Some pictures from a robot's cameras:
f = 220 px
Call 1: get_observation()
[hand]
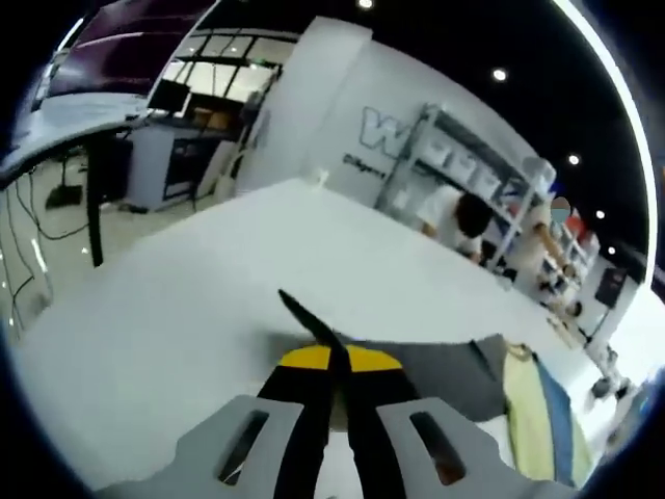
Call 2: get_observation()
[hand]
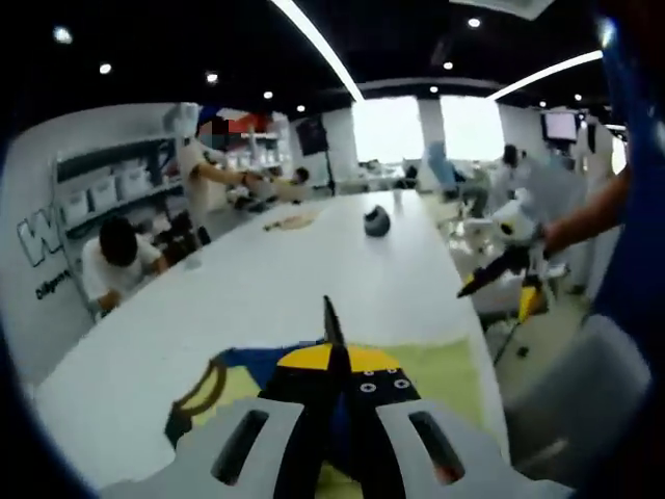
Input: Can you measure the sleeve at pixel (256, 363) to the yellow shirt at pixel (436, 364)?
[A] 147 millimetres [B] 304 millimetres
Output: [B] 304 millimetres
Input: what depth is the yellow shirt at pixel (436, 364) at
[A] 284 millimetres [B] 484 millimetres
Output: [A] 284 millimetres
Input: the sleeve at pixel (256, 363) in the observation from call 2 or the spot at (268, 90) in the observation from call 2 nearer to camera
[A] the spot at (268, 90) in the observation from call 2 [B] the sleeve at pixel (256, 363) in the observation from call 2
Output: [B] the sleeve at pixel (256, 363) in the observation from call 2
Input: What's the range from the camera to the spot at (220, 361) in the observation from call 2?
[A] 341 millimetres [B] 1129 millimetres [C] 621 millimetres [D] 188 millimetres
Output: [A] 341 millimetres
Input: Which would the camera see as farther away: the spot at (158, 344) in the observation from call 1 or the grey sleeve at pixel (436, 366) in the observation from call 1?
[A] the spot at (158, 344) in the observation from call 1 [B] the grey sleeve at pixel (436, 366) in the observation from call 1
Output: [B] the grey sleeve at pixel (436, 366) in the observation from call 1
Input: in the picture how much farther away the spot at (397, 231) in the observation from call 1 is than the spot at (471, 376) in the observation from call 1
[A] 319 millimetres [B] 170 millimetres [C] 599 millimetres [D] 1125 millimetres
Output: [C] 599 millimetres
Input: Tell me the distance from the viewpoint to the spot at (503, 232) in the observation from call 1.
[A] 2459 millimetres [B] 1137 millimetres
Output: [A] 2459 millimetres
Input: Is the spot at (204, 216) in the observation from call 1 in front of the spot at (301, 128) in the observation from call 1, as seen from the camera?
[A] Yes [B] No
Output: [A] Yes
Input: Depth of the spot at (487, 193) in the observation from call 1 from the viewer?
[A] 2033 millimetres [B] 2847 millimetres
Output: [A] 2033 millimetres
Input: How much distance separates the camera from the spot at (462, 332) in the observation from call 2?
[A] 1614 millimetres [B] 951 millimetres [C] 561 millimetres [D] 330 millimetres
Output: [D] 330 millimetres
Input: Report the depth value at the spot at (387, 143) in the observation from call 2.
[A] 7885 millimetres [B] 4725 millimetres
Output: [B] 4725 millimetres
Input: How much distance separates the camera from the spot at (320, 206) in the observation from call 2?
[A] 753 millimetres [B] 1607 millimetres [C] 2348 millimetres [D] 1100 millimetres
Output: [B] 1607 millimetres
